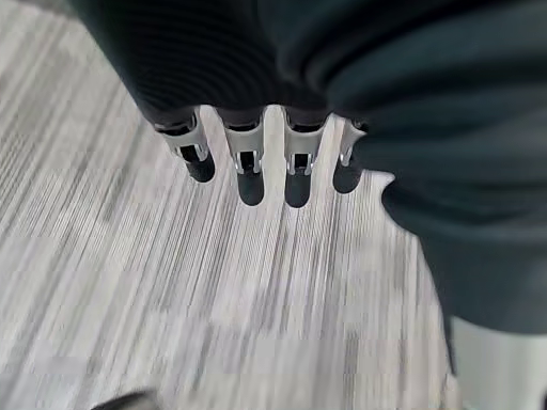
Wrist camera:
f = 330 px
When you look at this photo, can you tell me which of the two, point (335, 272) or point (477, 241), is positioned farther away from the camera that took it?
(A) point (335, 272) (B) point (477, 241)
(A)
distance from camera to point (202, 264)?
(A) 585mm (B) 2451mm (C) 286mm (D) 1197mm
(A)
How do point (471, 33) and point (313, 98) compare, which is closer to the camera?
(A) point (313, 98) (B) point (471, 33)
(B)
